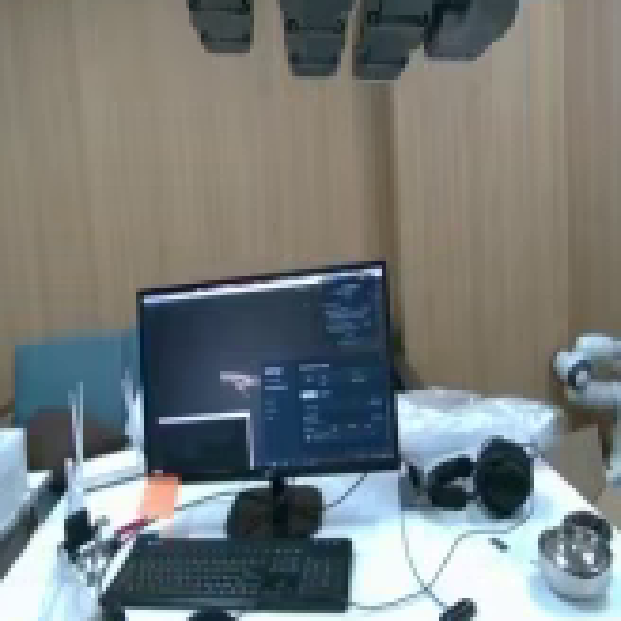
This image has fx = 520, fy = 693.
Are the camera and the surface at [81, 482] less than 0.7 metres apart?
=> No.
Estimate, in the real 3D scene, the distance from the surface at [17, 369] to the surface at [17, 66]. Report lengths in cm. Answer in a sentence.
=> Going straight from the surface at [17, 369] to the surface at [17, 66] covers 119.6 centimetres.
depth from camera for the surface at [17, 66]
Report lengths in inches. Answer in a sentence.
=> In this image, the depth of the surface at [17, 66] is roughly 102.5 inches.
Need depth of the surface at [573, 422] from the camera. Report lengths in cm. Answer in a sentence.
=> The distance from the camera to the surface at [573, 422] is 280.2 centimetres.
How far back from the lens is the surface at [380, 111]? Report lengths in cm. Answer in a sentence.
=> From the lens, the surface at [380, 111] is about 277.3 centimetres away.
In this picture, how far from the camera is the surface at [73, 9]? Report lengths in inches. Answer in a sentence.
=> The camera sees the surface at [73, 9] at a depth of 102.3 inches.
